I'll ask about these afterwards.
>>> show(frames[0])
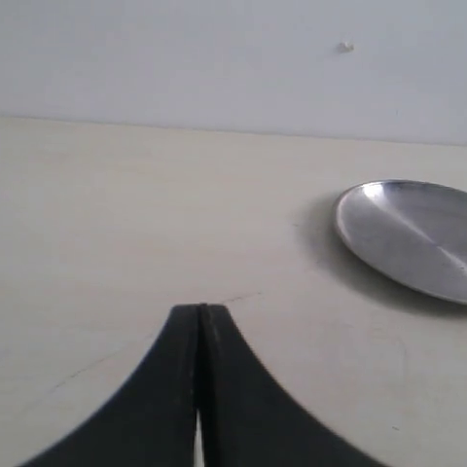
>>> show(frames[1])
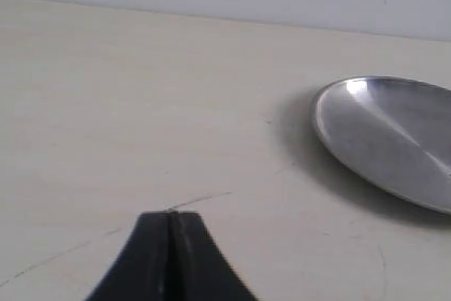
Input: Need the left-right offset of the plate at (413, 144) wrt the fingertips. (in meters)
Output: I'd say 0.218 m right.
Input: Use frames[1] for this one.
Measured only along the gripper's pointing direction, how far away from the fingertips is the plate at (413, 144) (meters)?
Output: The plate at (413, 144): 0.333 m.
